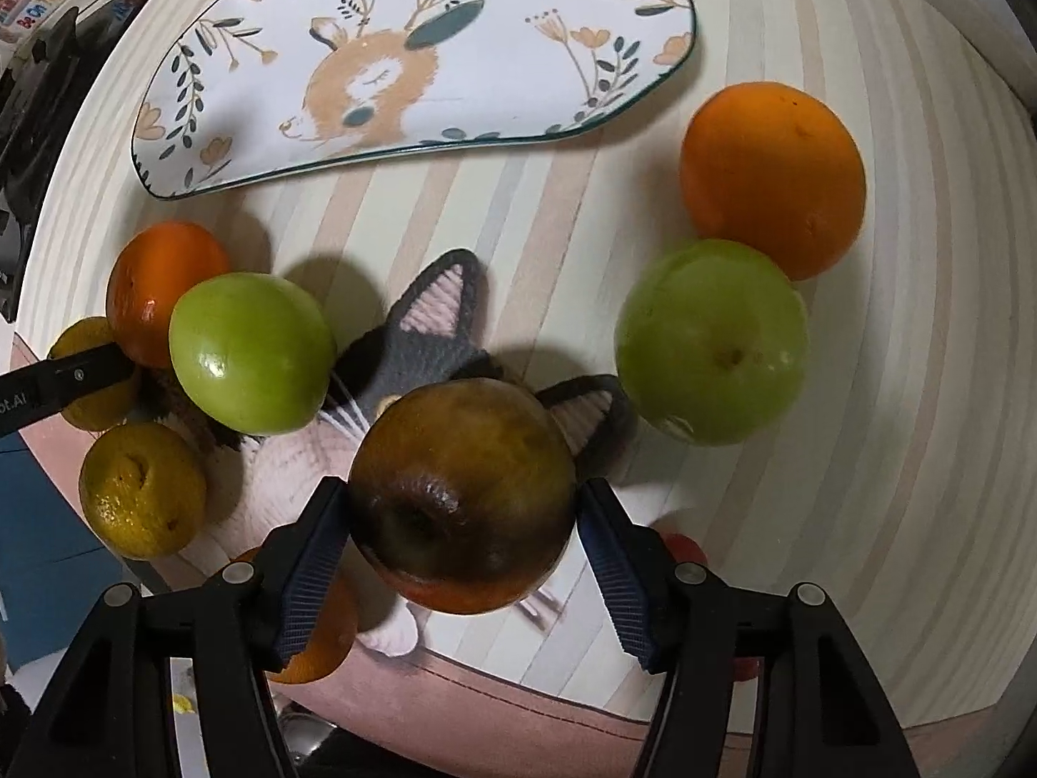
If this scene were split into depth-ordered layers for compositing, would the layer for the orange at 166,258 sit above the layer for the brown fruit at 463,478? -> no
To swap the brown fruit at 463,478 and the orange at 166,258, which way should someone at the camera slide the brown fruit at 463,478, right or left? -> left
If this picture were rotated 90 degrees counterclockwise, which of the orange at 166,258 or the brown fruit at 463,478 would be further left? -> the orange
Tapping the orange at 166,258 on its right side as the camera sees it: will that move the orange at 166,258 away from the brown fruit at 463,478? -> yes
